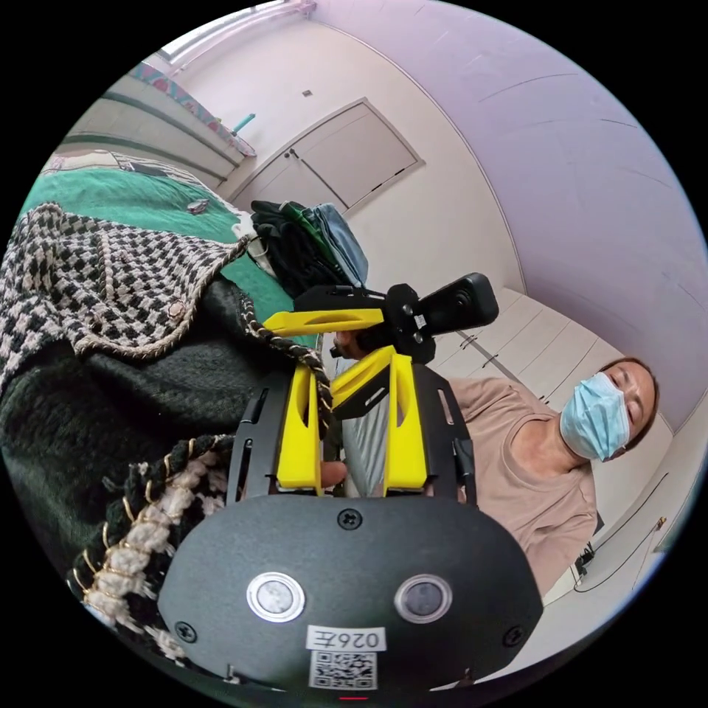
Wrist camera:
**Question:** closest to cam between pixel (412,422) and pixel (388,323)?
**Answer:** pixel (412,422)

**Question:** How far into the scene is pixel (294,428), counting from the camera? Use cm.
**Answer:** around 7.9 centimetres

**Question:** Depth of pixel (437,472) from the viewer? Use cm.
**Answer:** around 6.5 centimetres

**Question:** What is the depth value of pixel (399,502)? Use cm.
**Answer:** around 4.9 centimetres

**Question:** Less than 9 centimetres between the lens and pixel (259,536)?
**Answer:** yep

